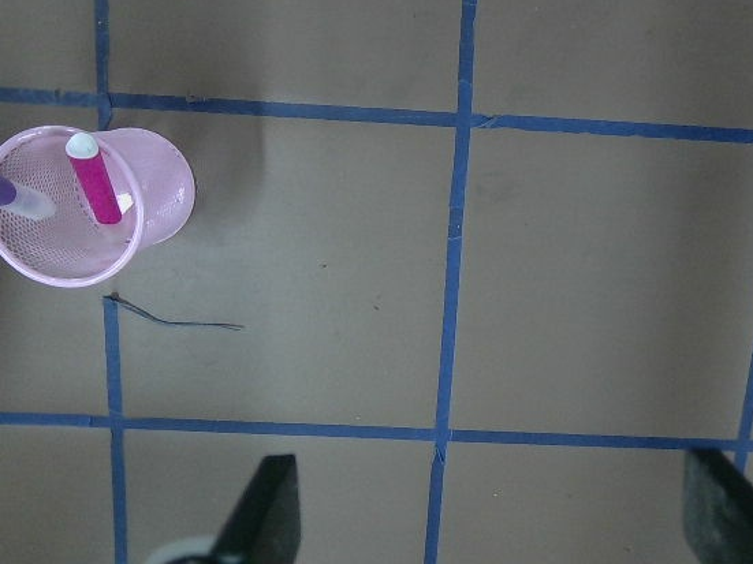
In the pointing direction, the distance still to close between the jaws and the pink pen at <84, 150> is 0.18 m.
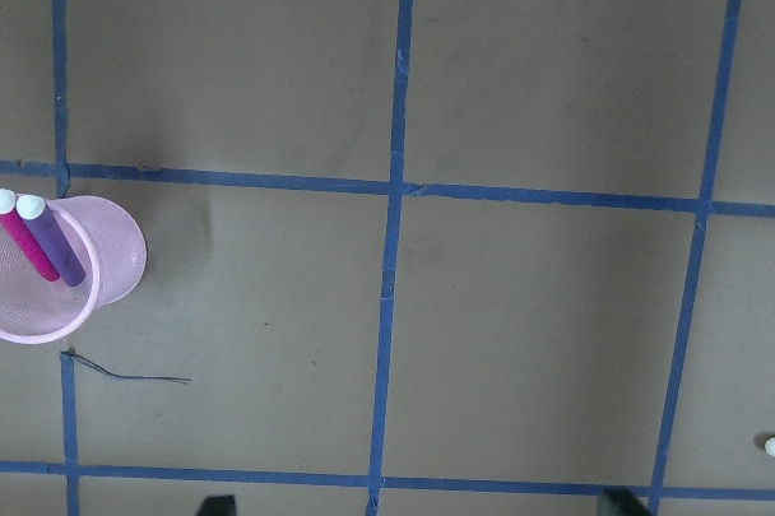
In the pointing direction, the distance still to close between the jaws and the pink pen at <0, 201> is 0.17 m.
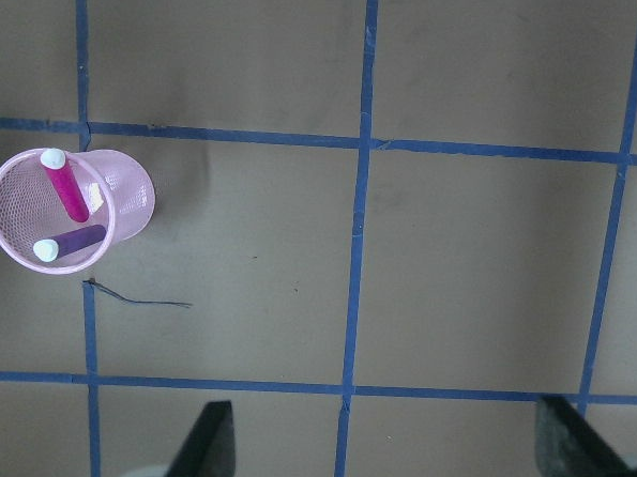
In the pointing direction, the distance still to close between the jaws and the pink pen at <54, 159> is 0.17 m.
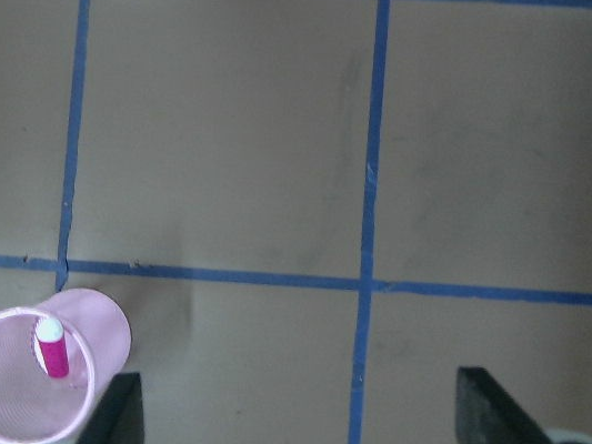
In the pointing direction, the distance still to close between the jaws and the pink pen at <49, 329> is 0.14 m.
